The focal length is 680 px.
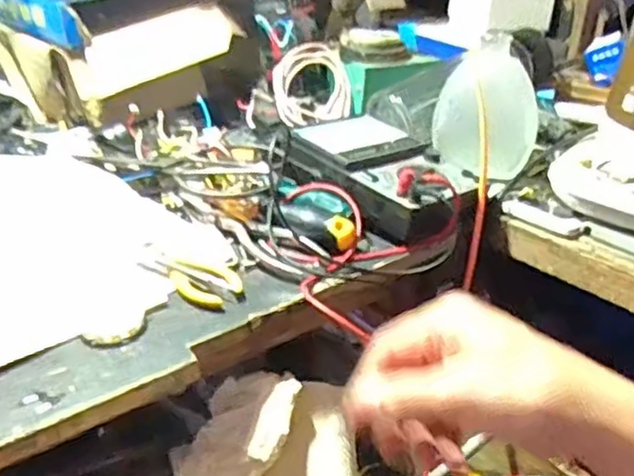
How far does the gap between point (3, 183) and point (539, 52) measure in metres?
0.549

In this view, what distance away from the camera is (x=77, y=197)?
0.577 meters

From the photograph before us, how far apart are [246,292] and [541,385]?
23.0cm

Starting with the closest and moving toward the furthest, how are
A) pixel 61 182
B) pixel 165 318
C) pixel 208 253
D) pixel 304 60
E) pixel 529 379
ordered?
pixel 529 379 → pixel 165 318 → pixel 208 253 → pixel 61 182 → pixel 304 60

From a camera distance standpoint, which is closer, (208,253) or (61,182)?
(208,253)

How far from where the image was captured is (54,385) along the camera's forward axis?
404mm

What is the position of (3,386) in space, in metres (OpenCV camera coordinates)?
(-0.188, 0.089, 0.403)

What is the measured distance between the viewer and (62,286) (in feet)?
1.606

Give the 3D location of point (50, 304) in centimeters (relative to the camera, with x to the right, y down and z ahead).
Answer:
(-18.7, 4.6, 47.2)

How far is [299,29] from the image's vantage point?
766 millimetres

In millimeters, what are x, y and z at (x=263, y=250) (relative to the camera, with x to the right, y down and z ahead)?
(-43, 10, 535)

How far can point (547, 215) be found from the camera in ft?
1.899

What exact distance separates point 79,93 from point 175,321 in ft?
1.085

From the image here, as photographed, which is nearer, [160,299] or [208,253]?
[160,299]

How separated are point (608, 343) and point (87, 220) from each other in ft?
2.147

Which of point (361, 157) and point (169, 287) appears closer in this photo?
point (169, 287)

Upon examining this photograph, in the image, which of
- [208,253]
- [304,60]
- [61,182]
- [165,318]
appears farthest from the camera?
[304,60]

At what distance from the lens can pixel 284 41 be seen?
74.4cm

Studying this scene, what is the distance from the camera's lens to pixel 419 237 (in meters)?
0.538

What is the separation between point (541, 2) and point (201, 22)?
1.324 ft

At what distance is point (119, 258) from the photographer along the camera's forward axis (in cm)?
51.7

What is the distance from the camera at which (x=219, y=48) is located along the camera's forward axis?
2.401 ft

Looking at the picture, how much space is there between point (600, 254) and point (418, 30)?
0.428m
